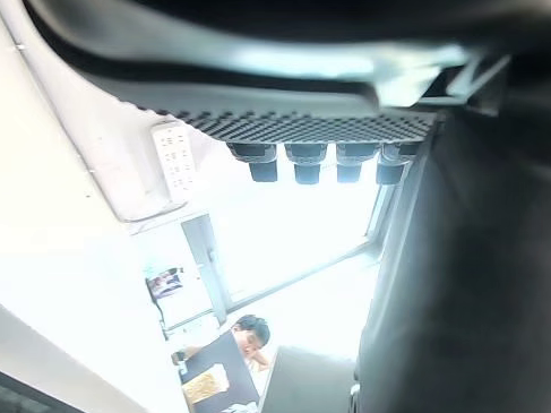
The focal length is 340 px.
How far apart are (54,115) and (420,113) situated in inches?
31.39

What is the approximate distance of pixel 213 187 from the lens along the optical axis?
1024 millimetres

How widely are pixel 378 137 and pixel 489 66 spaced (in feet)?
0.120

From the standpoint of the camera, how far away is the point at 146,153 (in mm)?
839

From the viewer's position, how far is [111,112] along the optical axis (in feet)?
2.472

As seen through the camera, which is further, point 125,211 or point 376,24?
point 125,211

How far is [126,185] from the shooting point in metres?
0.884

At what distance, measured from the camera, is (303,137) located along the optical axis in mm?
87

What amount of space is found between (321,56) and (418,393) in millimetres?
56

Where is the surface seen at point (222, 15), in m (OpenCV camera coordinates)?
(-0.006, -0.023, 0.045)

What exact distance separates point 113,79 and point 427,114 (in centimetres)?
5.1

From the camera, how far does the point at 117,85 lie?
59 millimetres

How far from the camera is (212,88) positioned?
0.189ft

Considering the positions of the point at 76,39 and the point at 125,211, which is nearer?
the point at 76,39

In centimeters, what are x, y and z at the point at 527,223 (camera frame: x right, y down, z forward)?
(3.6, 0.2, 4.4)

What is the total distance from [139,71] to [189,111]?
0.015 m

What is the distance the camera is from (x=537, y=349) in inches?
1.82

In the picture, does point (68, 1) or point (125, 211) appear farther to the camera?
point (125, 211)

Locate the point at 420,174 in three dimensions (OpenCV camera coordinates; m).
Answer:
(0.024, -0.005, 0.056)

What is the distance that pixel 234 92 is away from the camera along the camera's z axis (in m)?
0.058

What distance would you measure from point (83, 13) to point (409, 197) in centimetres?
5.4
